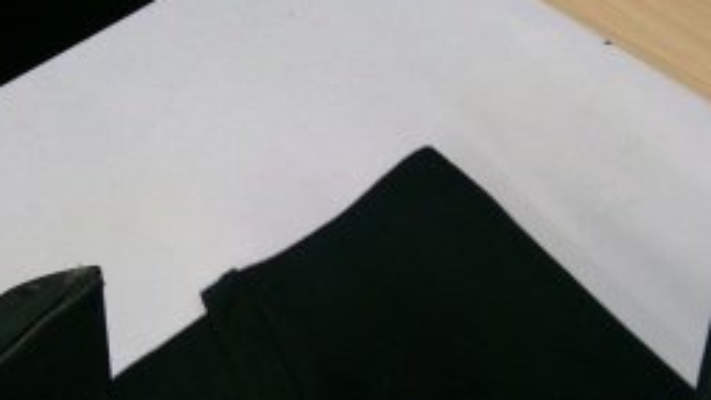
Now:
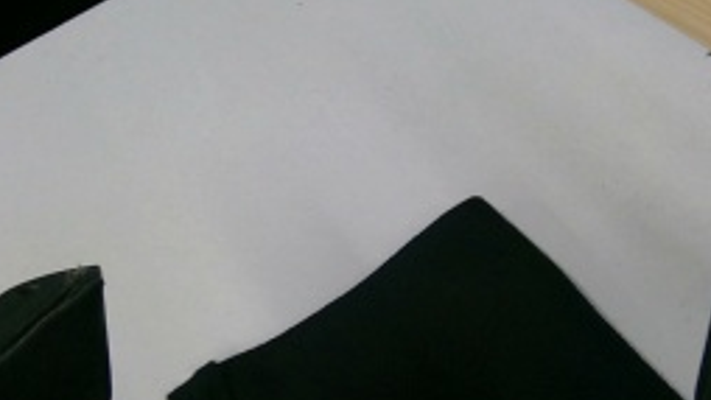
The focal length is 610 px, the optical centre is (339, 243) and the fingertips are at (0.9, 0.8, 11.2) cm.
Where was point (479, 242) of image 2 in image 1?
[433, 179]
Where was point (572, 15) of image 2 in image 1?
[504, 17]
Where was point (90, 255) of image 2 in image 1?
[131, 206]
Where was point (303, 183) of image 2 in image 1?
[296, 145]
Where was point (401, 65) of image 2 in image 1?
[372, 56]
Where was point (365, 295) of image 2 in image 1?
[349, 219]
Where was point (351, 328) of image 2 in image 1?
[338, 244]
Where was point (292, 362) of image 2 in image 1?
[296, 273]
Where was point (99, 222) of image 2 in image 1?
[136, 181]
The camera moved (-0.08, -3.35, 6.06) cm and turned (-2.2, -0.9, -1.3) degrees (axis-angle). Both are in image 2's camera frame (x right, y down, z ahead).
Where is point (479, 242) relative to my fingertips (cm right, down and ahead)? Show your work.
In image 1: (433, 179)
Lens distortion: small
Without the rotation = (433, 179) rotated by (2.2, 0.9, 1.3) degrees = (445, 157)
Disparity in y = 157 - 242 = -85 px
Pixels from centre = 157 - 243 = -86 px
Depth = (focal length × move down - pixels from centre × move ahead) / disparity = (610 × (-3.35) - (-86) × 6.06) / (-85) = (-2043.5 - (-521.16)) / (-85) = -1522.34 / (-85) = 17.9 cm
Right of the camera = (x - centre x) × depth / focal length = (479 - 339) × 17.9 / 610 = 4.1 cm
Down from the camera = (y - centre y) × depth / focal length = (242 - 243) × 17.9 / 610 = 0.0 cm
From the fingertips = (right, down, depth) - fingertips = (4.1, 0.0, 17.9) - (0.9, 0.8, 11.2) = (3.2, -0.8, 6.7) cm
Would the fingertips close on that exact spot? no
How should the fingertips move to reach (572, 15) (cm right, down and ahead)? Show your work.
In image 1: (504, 17)
Lens distortion: small
Without the rotation = (504, 17) rotated by (2.2, 0.9, 1.3) degrees = (522, -7)
Disparity in x = 522 - 572 = -50 px
Pixels from centre = 522 - 339 = 183 px
Depth = (focal length × move right - pixels from centre × move ahead) / disparity = (610 × (-0.08) - 183 × 6.06) / (-50) = (-48.8 - 1108.98) / (-50) = -1157.78 / (-50) = 23.2 cm
Right of the camera = (x - centre x) × depth / focal length = (572 - 339) × 23.2 / 610 = 8.9 cm
Down from the camera = (y - centre y) × depth / focal length = (15 - 243) × 23.2 / 610 = -8.7 cm
From the fingertips = (right, down, depth) - fingertips = (8.9, -8.7, 23.2) - (0.9, 0.8, 11.2) = (8.0, -9.5, 12.0) cm
Would the fingertips close on that exact spot? no
